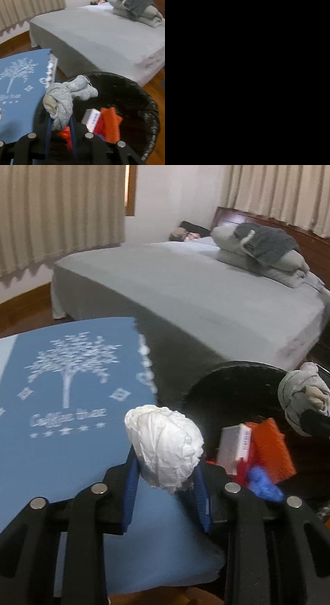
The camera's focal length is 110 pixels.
camera-to-knotted grey sock seen at [63, 97] distance (millimeters)	106
the white box seen at [92, 117] camera distance (millimeters)	343
the black bin seen at [147, 100] depth from viewpoint (millimeters)	268
estimated depth of the spot at [25, 4] (millimeters)	1454
farther of the spot at [106, 23] and the spot at [33, 141]	spot at [106, 23]
